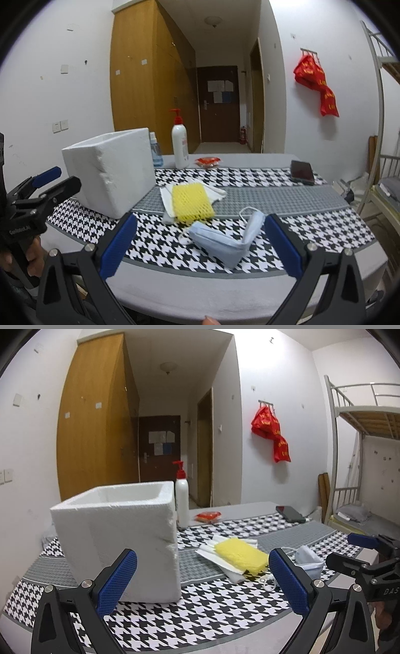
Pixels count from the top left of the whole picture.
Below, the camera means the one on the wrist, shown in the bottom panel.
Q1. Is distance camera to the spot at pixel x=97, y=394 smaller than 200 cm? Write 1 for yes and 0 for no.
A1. 1

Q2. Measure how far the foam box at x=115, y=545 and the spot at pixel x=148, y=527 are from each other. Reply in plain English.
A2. It's about 5 cm.

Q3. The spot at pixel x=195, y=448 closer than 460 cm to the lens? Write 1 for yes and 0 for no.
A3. 1

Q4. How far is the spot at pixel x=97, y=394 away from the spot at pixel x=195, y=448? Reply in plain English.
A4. Estimated: 227 cm.

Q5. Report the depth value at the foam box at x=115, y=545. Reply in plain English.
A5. I'd say 17 cm.

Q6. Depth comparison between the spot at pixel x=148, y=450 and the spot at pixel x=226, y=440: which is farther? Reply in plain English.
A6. The spot at pixel x=148, y=450, by depth.

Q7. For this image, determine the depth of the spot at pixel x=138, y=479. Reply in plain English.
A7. I'd say 355 cm.

